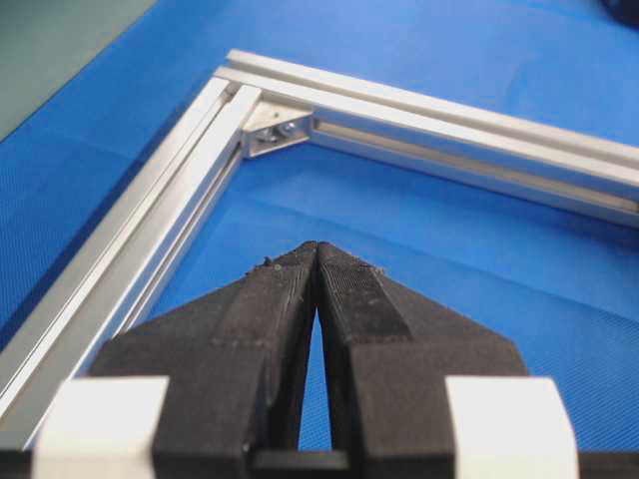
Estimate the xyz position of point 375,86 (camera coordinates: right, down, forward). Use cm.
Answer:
(3.8, -8.3, 35.3)

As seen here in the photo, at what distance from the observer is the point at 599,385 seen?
0.863 ft

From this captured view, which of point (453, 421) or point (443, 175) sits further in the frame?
point (443, 175)

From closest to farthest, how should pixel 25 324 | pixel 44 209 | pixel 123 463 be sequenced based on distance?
pixel 123 463 → pixel 25 324 → pixel 44 209

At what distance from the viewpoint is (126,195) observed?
0.299 m

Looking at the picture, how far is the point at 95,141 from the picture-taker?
0.348 m

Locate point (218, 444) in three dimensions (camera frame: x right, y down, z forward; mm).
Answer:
(-9, 20, 61)

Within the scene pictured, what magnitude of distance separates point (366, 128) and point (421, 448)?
29.3 centimetres

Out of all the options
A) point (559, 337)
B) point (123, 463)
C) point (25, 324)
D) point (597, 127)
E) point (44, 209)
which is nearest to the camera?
point (123, 463)

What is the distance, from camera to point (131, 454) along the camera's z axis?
61 mm

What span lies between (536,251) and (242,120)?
0.162m

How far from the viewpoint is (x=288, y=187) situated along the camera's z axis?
331 mm

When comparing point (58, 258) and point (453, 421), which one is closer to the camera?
point (453, 421)

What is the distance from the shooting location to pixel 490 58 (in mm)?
426

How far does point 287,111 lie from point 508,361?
28.7cm

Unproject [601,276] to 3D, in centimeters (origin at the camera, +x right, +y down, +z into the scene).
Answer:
(14.0, 2.0, 30.2)

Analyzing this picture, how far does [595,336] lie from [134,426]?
0.261m

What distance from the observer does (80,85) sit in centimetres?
38.2

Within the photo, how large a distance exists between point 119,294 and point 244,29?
0.796 feet

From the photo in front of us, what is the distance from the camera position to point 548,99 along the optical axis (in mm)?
399

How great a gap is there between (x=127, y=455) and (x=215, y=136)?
0.898ft

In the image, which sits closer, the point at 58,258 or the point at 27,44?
the point at 58,258

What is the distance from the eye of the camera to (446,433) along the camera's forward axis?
6.2 cm
